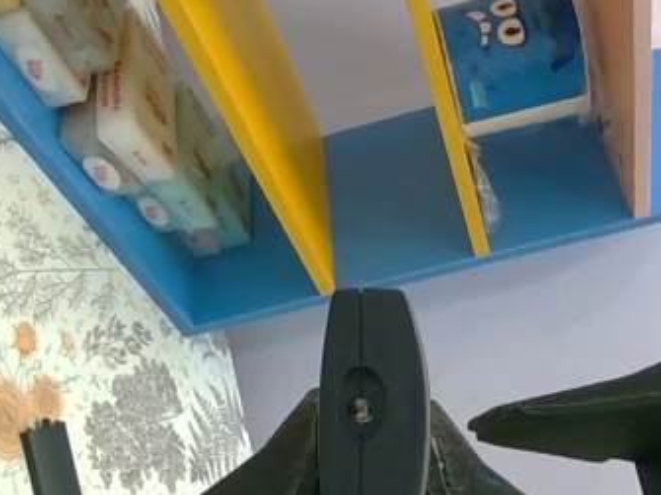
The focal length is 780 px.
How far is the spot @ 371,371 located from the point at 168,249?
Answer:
600 mm
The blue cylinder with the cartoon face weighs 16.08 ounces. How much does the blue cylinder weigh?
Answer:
16.08 ounces
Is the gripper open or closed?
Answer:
It is open
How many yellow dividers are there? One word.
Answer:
Two
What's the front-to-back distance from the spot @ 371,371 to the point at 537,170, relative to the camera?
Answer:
573 mm
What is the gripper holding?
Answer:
The gripper is not holding anything.
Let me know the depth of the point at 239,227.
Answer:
700 mm
